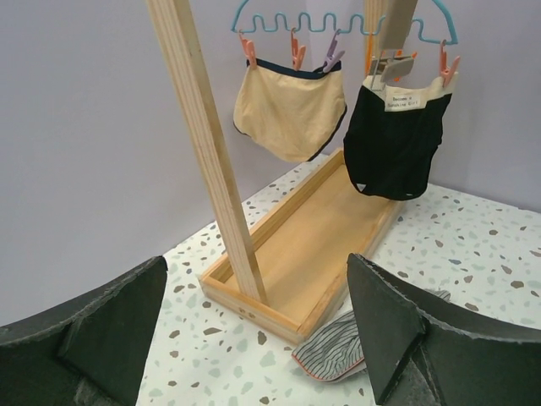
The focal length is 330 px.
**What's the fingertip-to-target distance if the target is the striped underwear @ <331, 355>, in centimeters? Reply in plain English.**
I estimate 41.7 cm.

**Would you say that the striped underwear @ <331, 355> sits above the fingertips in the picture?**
No.

